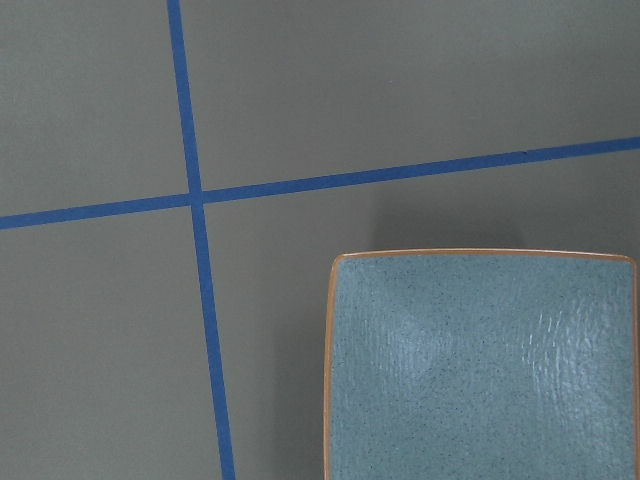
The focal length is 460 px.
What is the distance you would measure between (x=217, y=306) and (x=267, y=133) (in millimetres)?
146

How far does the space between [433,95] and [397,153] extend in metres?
0.057

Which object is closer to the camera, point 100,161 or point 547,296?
point 547,296

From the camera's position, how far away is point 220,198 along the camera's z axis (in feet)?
1.233

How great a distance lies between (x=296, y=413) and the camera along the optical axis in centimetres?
37.0

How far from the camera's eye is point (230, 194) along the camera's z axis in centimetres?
37.6

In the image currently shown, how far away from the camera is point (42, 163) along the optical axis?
375 millimetres

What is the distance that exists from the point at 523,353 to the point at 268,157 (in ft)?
0.789

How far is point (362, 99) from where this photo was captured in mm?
381

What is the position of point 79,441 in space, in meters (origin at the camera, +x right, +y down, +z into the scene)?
(-0.191, 0.159, 0.368)

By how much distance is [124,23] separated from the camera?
0.381 m

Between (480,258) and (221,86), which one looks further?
(221,86)

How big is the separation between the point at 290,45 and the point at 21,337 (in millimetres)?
321

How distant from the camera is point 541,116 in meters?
0.383

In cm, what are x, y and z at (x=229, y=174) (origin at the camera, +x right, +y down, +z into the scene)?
(-7.3, -5.5, 37.7)

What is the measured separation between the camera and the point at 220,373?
0.372 m

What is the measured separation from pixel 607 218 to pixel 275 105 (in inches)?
11.33

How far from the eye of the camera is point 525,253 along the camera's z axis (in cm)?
31.6

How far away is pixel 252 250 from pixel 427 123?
0.580 feet

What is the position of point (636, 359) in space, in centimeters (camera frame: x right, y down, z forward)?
(21.5, 8.0, 31.4)

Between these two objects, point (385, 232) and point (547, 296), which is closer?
point (547, 296)
